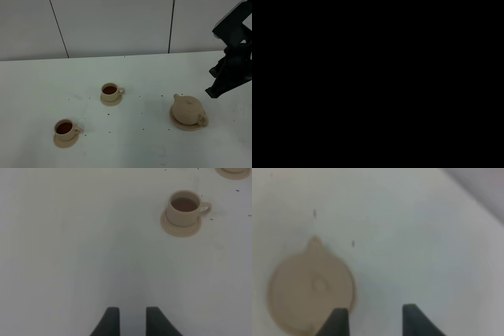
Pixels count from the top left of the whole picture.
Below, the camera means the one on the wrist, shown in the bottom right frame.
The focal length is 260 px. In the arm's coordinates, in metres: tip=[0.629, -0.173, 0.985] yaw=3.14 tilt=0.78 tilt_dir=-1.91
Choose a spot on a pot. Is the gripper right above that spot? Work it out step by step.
Pot: pixel (310, 288)
Where the gripper would land: (309, 335)
Offset right in the picture: about -0.001 m
Offset up in the picture: about 0.057 m
Picture right, in the arm's axes = (cos(yaw), sin(yaw)) = (cos(3.14), sin(3.14)) = (-1.000, 0.002)
Picture up, in the arm's axes = (-sin(yaw), cos(yaw)) = (-0.002, -1.000)
Move = offset right * picture right + offset up * picture up = -0.001 * (-1.000, 0.002) + 0.057 * (-0.002, -1.000) = (0.001, -0.057) m
New position = tip + move = (0.629, -0.173) + (0.001, -0.057) = (0.630, -0.230) m
Distance to move = sqrt(0.001^2 + (-0.057)^2) = 0.057 m
Lined up (within 0.02 m)? 0.057 >= 0.02, so no
